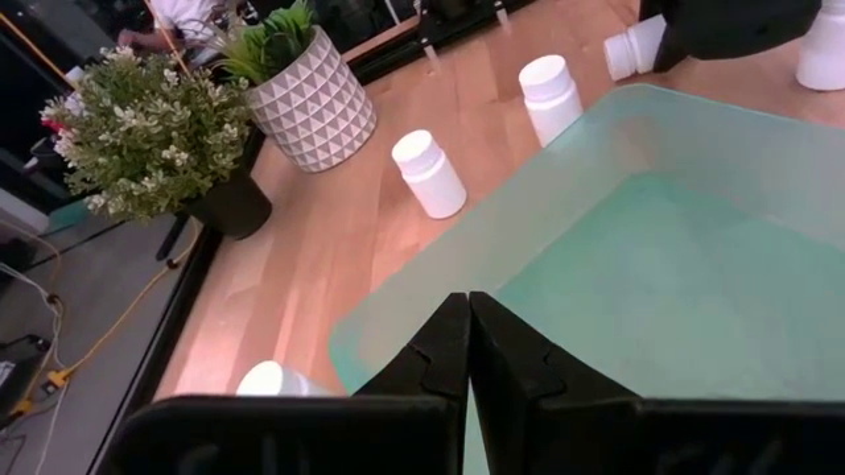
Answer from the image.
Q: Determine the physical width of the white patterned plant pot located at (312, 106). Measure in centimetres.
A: roughly 11.7 cm
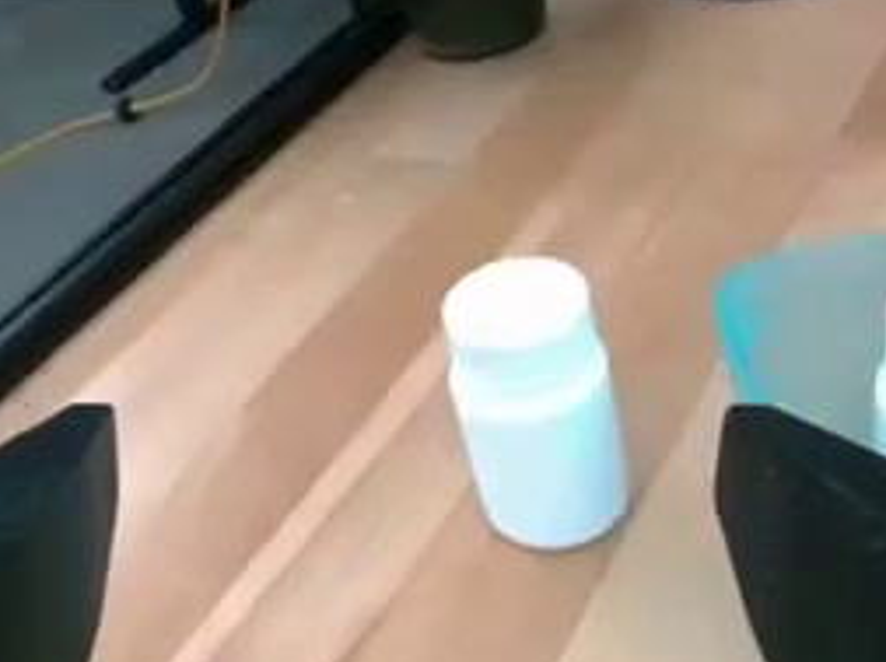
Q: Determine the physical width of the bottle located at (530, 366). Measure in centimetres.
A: roughly 3.8 cm
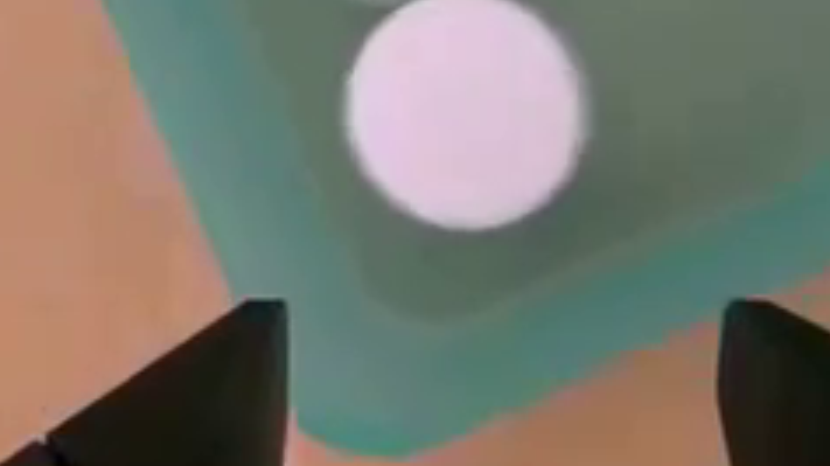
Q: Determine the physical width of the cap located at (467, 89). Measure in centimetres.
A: roughly 3.6 cm
